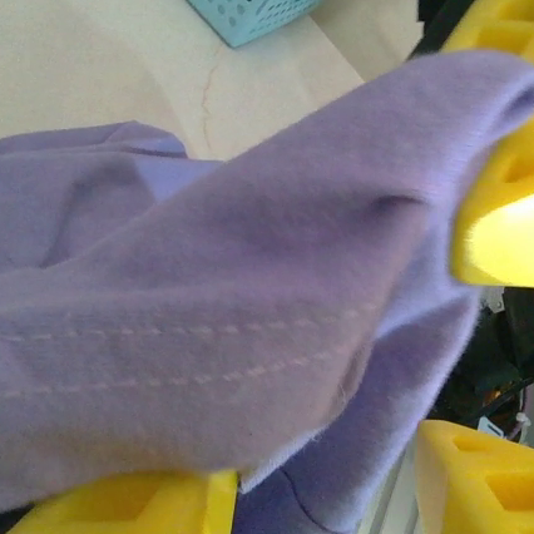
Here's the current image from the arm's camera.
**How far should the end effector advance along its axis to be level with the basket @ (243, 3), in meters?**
About 0.432 meters, forward only.

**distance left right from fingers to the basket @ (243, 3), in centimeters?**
I'd say 7.2 centimeters to the left.

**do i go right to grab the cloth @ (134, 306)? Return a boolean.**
False

